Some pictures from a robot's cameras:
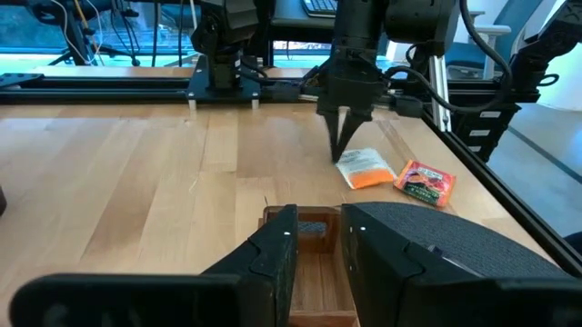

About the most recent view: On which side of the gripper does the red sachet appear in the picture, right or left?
right
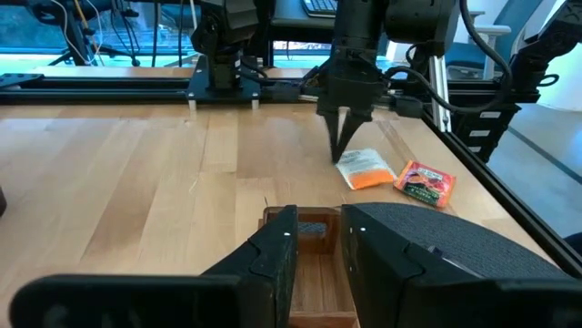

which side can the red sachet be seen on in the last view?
right
